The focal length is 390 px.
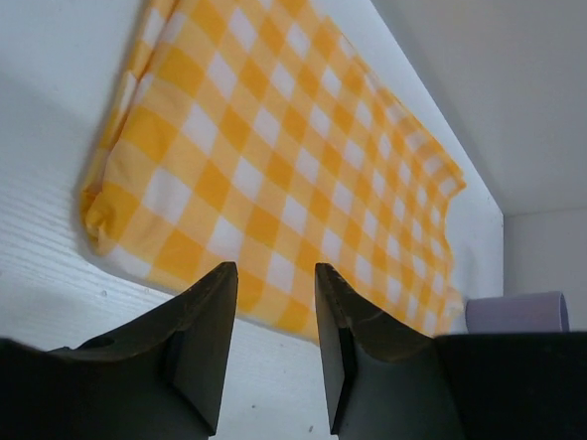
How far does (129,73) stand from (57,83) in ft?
0.127

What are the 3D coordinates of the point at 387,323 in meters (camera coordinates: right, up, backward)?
(0.021, -0.023, -0.087)

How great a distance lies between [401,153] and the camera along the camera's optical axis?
47.2 cm

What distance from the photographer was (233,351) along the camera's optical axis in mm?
265

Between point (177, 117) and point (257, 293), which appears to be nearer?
point (177, 117)

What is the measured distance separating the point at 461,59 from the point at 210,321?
23.19 inches

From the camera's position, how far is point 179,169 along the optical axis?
22.8 cm

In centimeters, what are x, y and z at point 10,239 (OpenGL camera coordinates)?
(-13.1, -0.9, -17.9)

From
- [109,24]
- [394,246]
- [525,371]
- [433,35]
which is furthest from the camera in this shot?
[433,35]

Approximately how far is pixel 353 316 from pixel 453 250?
55.9cm

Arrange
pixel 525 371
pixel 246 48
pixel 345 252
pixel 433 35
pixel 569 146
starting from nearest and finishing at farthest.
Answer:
pixel 525 371
pixel 246 48
pixel 345 252
pixel 433 35
pixel 569 146

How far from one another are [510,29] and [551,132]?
0.228 m

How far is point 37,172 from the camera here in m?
0.191

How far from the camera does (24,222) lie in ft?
0.606

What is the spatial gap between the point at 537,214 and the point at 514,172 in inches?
7.01

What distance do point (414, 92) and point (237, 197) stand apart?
40.0cm

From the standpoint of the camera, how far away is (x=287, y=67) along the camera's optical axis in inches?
13.00

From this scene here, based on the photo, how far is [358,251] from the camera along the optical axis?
14.61 inches

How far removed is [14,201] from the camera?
183 millimetres

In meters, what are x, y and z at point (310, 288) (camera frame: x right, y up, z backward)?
(0.013, -0.054, -0.306)

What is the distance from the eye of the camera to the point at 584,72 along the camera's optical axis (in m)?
0.529

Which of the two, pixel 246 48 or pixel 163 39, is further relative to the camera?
pixel 246 48

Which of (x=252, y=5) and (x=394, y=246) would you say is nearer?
(x=252, y=5)
